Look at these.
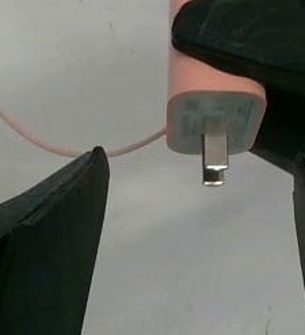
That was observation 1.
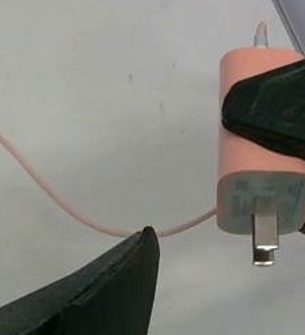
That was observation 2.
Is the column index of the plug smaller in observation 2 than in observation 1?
No.
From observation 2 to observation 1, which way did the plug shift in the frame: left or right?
Left.
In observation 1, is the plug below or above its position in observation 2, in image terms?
Above.
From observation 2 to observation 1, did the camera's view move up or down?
Down.
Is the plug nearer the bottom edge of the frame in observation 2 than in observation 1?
Yes.
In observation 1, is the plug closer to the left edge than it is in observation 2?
Yes.
